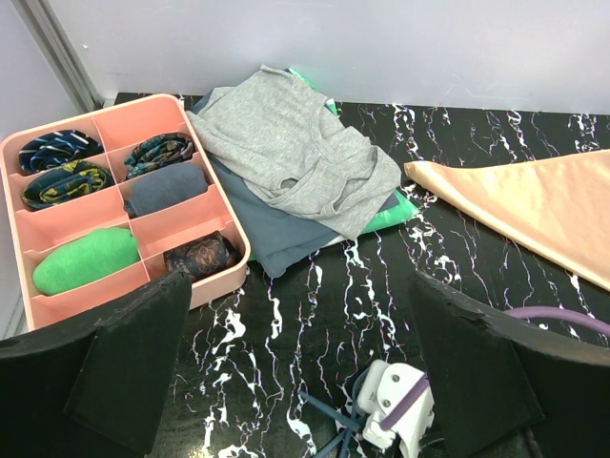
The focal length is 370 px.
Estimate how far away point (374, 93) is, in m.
0.662
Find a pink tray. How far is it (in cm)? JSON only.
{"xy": [121, 126], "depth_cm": 53.5}
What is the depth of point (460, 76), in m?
0.634
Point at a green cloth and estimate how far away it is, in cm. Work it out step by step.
Location: (105, 252)
Edges: (75, 240), (93, 280)
Apparent size = √((93 − 75)² + (280 − 240)²) = 44 px
Actual size ≈ 5.0 cm
Distance = focal length × actual size / apparent size = 370 × 5.0 / 44 = 42.0 cm
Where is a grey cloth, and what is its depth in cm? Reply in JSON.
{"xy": [315, 169], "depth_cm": 52.3}
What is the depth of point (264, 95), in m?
0.582
